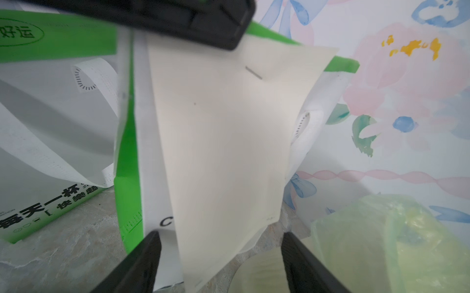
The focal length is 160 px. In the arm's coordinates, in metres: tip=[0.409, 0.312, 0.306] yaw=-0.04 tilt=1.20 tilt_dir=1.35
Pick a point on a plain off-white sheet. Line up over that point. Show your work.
Plain off-white sheet: pixel (227, 113)
Spot straight below the gripper: (155, 275)
Gap right in the image ≈ -0.024 m (measured in the arm's xy plane; from this camera angle, the point appears right of the landing spot)
Gap up in the image ≈ 0.039 m
Image right, in the arm's axes = (cos(yaw), sin(yaw)) = (cos(-0.04), sin(-0.04)) = (0.999, -0.040)
Image up, in the arm's axes = (-sin(yaw), cos(yaw)) = (0.040, 0.999)
Move = gap right · image right + gap up · image up = -0.024 · (0.999, -0.040) + 0.039 · (0.040, 0.999) = (-0.022, 0.040) m
Target = tip + move = (0.409, 0.312) + (-0.022, 0.040) = (0.387, 0.352) m
Distance to move = √((-0.022)² + 0.040²) = 0.046 m
Already lined up (within 0.02 m)? 0.046 ≥ 0.02, so no
